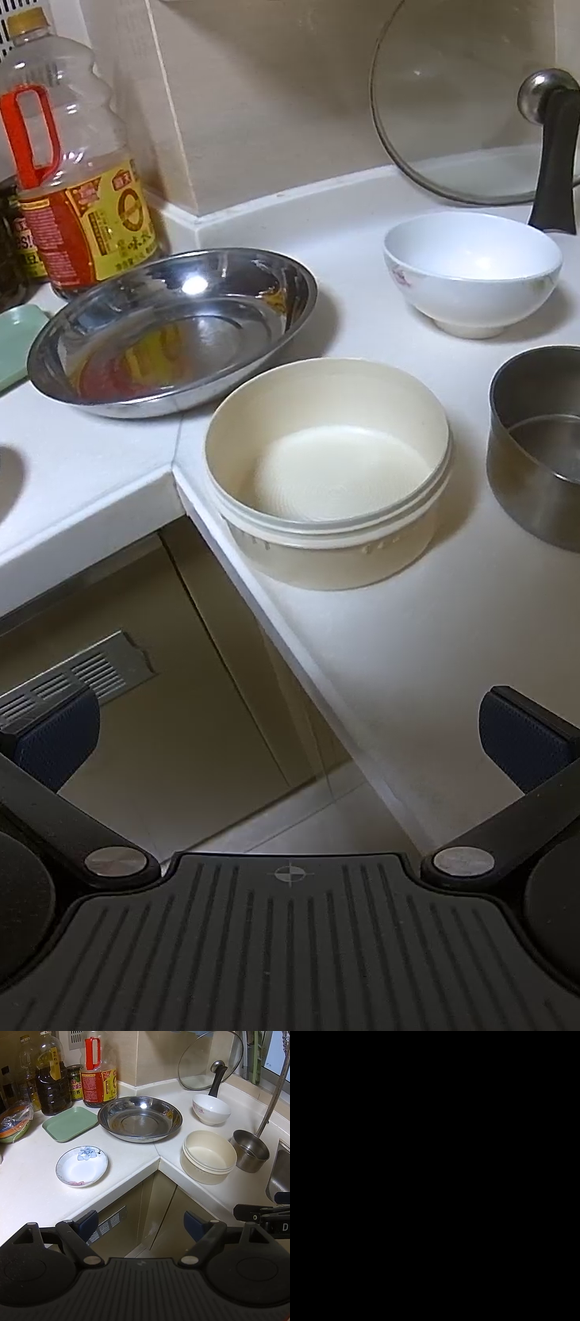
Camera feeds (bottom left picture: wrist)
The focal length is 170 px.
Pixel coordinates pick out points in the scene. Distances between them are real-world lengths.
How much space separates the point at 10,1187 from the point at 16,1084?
38.7 cm

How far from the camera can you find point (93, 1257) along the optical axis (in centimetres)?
6.2

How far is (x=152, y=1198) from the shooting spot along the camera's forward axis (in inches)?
20.58

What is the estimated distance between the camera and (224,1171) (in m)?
0.284

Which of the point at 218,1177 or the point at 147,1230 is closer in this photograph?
the point at 218,1177

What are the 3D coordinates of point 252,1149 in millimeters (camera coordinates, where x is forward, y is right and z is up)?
(391, 302, 72)

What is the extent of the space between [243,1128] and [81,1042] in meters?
0.655

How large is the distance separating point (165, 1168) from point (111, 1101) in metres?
0.257

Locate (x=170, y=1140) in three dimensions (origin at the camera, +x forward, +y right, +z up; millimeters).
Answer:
(404, 62, 88)

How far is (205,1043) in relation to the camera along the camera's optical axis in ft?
1.689

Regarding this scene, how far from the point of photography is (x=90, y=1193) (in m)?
0.296

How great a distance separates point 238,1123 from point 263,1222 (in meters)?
0.500

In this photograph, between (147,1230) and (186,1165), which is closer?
(186,1165)

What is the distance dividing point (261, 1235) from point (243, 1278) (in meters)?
0.041

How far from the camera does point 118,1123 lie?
1.381 ft

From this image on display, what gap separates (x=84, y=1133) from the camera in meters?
0.402

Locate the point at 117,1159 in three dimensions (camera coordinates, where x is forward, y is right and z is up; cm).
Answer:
(35.2, -5.9, 3.6)

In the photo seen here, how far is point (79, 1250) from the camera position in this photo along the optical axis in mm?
66

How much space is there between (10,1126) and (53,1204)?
25.8cm

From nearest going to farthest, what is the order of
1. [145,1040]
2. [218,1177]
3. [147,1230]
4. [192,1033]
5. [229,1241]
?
[229,1241] < [218,1177] < [145,1040] < [192,1033] < [147,1230]

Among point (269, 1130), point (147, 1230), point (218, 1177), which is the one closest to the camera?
point (218, 1177)

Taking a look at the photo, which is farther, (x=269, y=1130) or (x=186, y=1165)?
(x=269, y=1130)

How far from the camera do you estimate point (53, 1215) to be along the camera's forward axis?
26.0cm
